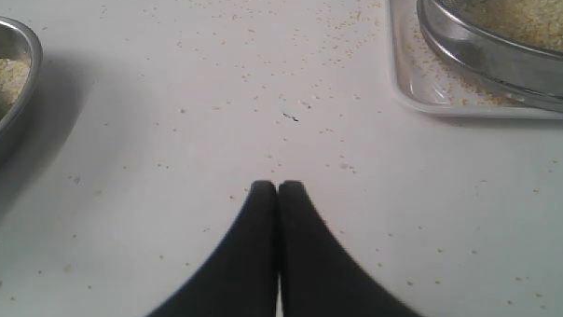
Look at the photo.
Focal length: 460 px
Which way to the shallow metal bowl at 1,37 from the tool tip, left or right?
Left
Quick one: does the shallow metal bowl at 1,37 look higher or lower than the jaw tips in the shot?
Higher
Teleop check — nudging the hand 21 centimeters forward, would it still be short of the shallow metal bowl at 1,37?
Yes
